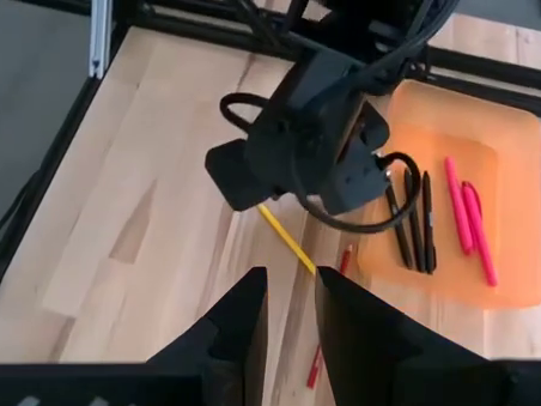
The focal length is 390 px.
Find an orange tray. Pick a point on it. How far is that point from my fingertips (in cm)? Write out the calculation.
Where the fingertips would meet: at (296, 281), depth ≈ 10.9 cm
Orange tray: at (447, 123), depth ≈ 53.7 cm
Ahead = object depth − fingertip depth = 53.7 − 10.9 = 42.8 cm
Right of the fingertips ≈ 25.1 cm
Down from the fingertips ≈ -14.6 cm
Distance = √(ahead² + right² + down²) = √(42.8² + 25.1² + (-14.6)²) = 51.7 cm
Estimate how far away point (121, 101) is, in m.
0.539
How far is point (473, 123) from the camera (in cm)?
53.0
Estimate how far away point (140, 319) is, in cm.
42.4
